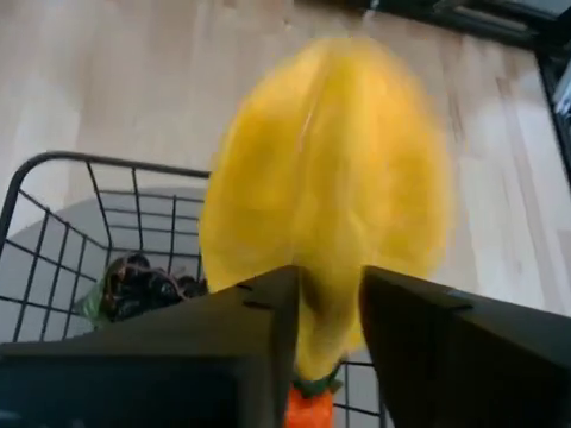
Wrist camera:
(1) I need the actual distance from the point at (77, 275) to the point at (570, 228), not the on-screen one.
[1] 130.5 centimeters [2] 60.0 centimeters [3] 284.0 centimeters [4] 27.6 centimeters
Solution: [2]
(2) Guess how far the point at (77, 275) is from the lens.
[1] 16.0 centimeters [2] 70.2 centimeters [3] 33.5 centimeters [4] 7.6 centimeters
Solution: [3]
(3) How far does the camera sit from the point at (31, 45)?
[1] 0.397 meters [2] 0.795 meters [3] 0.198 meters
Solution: [1]
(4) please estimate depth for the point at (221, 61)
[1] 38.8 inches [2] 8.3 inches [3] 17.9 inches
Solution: [3]
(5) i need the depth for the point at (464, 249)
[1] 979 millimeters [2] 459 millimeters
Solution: [2]
